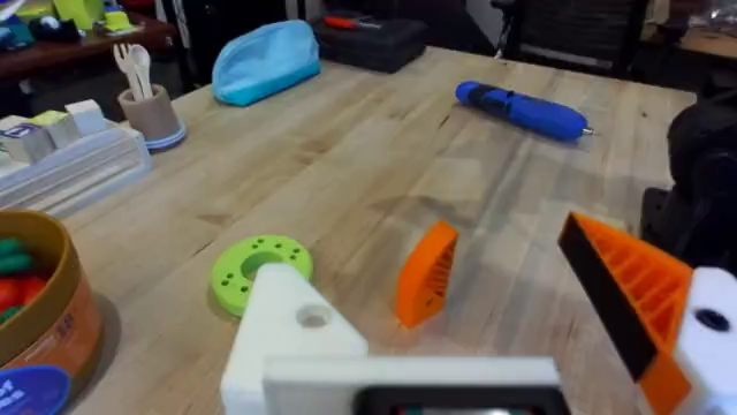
Looking through the camera, point (485, 44) is about 78.0 inches away.
Of point (62, 137) and point (386, 285), the camera is farther from point (62, 137).
In camera coordinates, point (463, 176) has a depth of 20.7 inches.
